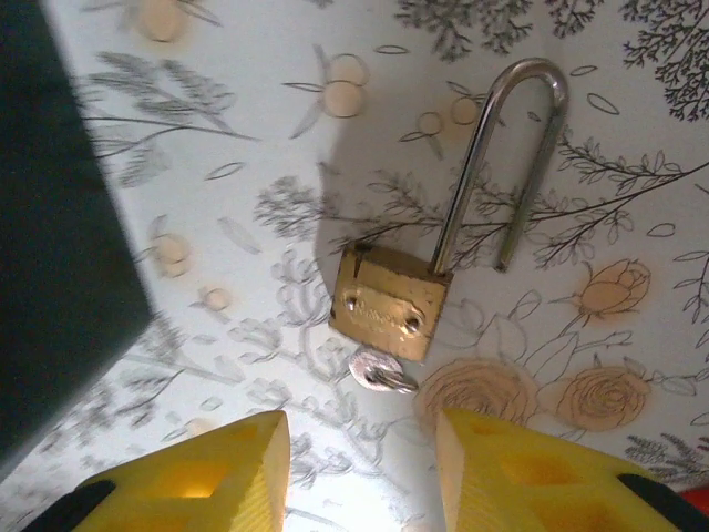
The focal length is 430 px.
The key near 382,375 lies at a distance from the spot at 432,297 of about 4 centimetres.
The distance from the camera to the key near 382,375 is 14 centimetres.
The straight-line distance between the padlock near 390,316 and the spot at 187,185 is 7 centimetres.
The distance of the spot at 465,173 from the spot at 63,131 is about 10 centimetres.
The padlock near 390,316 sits 12 centimetres from the camera.
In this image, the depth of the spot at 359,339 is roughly 12 centimetres.
